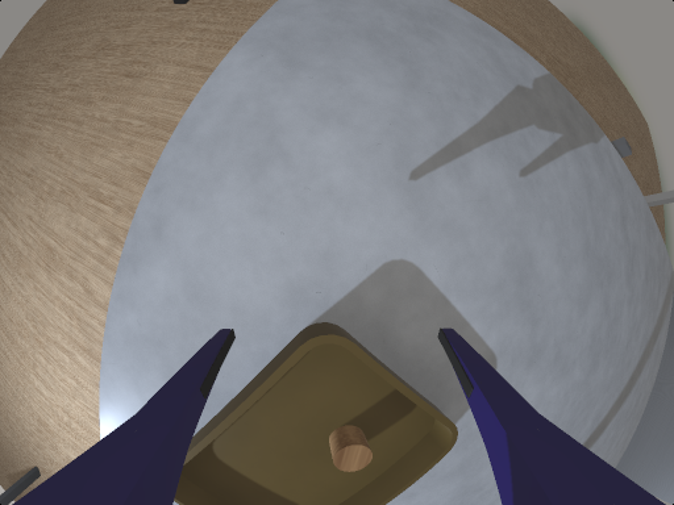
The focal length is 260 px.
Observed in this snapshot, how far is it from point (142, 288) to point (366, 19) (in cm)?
34.9

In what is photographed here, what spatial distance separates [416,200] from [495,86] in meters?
0.20

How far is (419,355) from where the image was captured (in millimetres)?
198

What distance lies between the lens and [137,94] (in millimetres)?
770

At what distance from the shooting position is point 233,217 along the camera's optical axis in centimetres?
18.2

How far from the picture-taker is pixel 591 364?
242 mm

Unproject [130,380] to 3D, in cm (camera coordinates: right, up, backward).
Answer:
(-18.2, -11.3, -16.1)

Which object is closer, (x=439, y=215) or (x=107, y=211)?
(x=439, y=215)

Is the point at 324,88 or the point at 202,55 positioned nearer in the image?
the point at 324,88

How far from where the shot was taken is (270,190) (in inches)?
7.37

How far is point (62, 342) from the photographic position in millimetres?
664

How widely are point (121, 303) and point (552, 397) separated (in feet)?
1.61

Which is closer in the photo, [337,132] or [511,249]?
[337,132]

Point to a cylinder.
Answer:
[349,449]

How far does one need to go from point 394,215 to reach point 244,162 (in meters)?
0.12

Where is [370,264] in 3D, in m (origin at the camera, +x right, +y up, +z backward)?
(0.025, -0.009, -0.195)

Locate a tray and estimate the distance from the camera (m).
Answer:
[303, 425], 0.179 m

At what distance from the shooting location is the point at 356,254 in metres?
0.19

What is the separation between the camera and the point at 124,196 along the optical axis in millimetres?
757
